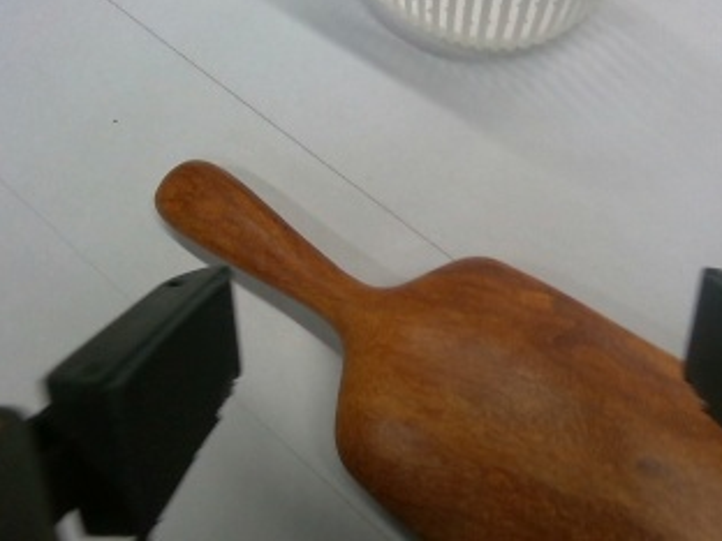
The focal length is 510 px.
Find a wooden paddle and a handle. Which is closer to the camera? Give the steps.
Wooden paddle: pixel (528, 431), depth ≈ 13.5 cm
Handle: pixel (207, 204), depth ≈ 18.5 cm
Depths: 13.5 < 18.5
Closer to the camera: wooden paddle
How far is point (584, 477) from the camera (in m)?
0.128
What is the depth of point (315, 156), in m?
0.212
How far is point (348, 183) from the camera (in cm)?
20.8
